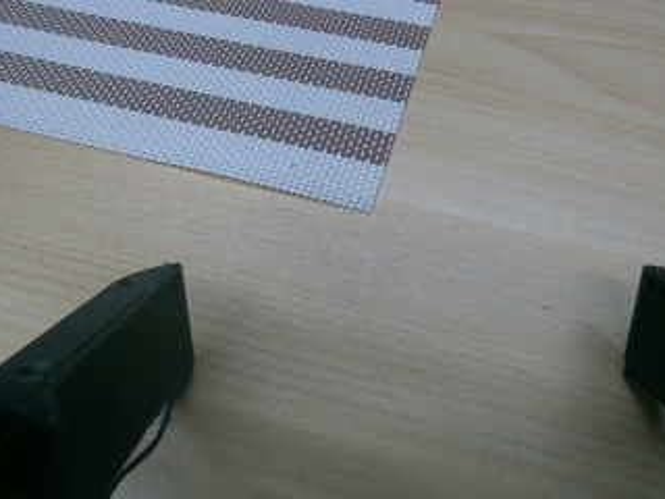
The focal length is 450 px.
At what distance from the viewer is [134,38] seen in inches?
5.74

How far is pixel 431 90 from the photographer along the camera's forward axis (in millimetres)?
129

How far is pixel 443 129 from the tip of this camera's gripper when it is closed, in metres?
0.043

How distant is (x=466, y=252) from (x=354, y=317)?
0.101 feet

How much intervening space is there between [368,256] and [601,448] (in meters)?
0.062

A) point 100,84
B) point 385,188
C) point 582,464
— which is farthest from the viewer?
point 100,84

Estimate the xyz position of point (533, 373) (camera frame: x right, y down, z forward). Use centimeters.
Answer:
(4.2, 2.6, 9.1)

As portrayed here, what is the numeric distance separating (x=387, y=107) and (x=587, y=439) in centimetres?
9.4

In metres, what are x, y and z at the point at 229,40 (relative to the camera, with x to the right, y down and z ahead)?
(-0.032, -0.065, 0.143)

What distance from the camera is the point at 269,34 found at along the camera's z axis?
0.469 feet

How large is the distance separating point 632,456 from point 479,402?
0.101 feet

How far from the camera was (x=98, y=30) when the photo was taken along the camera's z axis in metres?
0.148

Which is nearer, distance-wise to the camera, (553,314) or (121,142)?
(553,314)

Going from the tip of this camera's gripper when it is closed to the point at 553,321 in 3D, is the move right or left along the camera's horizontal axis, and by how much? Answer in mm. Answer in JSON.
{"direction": "right", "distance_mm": 31}

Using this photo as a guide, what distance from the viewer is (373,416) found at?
0.090 metres

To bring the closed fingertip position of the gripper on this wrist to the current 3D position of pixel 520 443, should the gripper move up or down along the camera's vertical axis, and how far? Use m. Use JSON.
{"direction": "down", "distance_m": 0.032}

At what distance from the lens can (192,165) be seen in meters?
0.121

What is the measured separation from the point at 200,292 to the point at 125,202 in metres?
0.033

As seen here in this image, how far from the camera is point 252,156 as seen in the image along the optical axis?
12.1 cm

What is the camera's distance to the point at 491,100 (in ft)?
0.411

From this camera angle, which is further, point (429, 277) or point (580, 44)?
point (580, 44)

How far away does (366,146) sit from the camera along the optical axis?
120mm

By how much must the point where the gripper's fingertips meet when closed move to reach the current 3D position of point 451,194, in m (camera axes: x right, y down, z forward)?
(0.013, -0.020, 0.001)

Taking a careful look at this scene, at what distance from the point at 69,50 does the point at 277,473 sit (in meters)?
0.138

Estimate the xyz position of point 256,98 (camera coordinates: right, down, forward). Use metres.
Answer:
(-0.021, -0.043, 0.131)

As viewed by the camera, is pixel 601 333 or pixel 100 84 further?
pixel 100 84

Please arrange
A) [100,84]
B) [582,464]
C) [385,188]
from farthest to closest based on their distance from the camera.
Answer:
[100,84], [385,188], [582,464]
